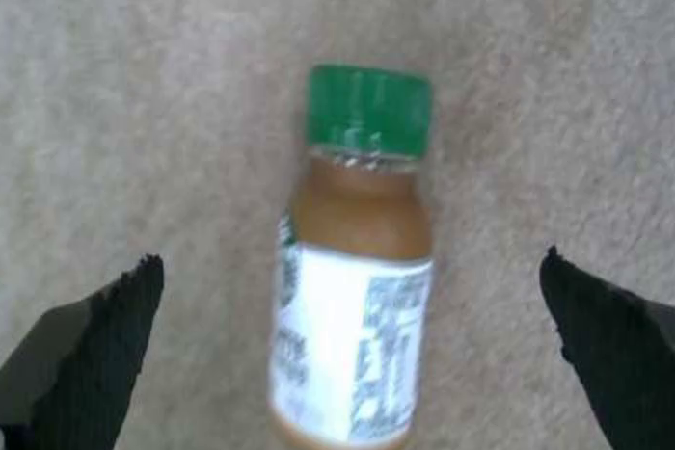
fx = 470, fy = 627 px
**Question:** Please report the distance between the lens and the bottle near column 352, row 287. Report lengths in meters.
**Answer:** 0.138 m

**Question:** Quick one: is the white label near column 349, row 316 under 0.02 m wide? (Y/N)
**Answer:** N

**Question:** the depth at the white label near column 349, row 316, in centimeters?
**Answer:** 14.0 cm

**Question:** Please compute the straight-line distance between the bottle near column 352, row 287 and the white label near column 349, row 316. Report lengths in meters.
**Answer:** 0.007 m

